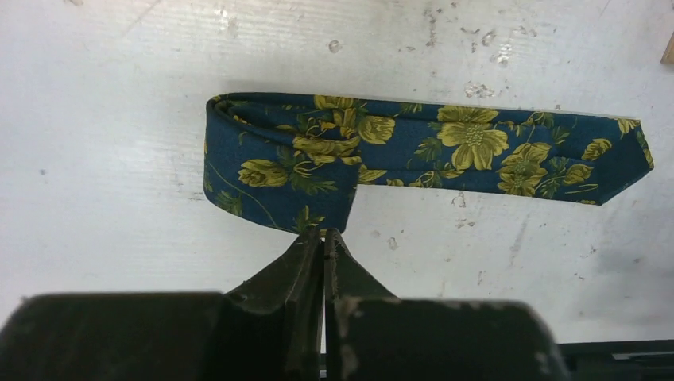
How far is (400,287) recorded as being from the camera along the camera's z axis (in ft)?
0.920

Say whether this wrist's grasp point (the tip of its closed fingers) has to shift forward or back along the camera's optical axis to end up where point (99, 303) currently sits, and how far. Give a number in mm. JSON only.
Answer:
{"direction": "back", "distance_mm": 116}

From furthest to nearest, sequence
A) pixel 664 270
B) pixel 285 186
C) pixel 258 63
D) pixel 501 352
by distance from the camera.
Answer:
pixel 664 270, pixel 258 63, pixel 285 186, pixel 501 352

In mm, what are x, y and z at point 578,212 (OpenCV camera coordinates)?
(202, 15, 283)

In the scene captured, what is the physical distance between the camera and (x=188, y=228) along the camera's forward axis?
0.758 ft

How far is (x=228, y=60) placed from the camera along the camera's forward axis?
19.8cm

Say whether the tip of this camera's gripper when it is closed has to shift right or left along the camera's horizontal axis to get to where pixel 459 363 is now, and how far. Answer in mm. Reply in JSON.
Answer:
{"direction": "right", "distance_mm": 16}

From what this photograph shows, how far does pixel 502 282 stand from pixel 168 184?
0.276 meters

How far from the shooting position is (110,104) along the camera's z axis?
0.195 m

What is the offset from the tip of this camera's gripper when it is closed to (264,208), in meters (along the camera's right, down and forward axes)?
(-0.032, -0.010, 0.033)

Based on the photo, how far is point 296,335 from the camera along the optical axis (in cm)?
7.7

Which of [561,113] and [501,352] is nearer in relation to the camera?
[501,352]

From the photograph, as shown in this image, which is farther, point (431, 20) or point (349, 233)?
point (349, 233)

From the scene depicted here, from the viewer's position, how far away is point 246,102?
0.646 ft

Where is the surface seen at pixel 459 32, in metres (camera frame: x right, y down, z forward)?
(0.078, -0.101, 0.214)

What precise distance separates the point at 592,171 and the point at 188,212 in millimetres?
294

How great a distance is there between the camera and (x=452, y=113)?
0.227m

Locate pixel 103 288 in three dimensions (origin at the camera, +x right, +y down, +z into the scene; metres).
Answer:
(-0.161, 0.065, 0.236)

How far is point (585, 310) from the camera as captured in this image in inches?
13.00

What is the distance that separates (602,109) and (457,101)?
0.384 ft

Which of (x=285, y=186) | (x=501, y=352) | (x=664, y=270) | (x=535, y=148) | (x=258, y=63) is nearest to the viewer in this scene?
(x=501, y=352)

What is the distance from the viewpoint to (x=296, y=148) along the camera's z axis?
0.167 meters

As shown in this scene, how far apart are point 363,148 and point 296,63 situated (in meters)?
0.065

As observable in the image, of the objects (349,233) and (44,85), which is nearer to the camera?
(44,85)

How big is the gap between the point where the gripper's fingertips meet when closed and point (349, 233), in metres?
0.105

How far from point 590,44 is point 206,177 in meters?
0.265

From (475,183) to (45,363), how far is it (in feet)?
0.827
